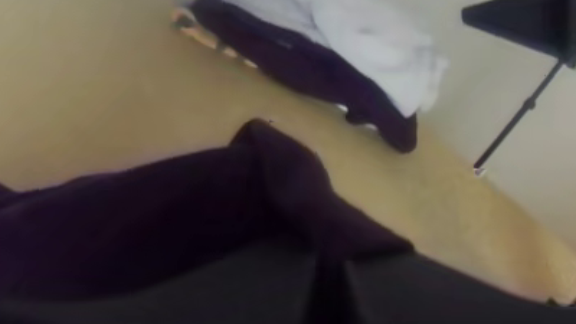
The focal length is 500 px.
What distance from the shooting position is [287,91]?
1.876 feet

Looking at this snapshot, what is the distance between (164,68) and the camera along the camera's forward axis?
48.4cm

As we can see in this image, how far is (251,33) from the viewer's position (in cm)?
53.8

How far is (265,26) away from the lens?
1.761 feet

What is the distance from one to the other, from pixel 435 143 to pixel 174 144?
1.315 ft

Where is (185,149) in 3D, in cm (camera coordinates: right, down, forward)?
(-8.6, -1.0, 41.1)

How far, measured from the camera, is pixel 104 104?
39.8cm

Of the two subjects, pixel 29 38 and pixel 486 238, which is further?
pixel 486 238

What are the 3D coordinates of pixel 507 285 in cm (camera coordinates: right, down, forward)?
(23.1, 13.8, 48.5)

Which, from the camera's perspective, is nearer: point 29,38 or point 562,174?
point 29,38

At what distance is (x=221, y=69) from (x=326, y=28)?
12.7 cm

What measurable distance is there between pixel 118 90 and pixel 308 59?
22.4 cm

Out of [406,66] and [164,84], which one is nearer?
[164,84]

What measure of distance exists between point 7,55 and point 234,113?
22.4 centimetres

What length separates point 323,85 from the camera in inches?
22.11

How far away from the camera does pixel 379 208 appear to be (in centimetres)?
48.3

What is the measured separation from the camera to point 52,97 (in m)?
0.371
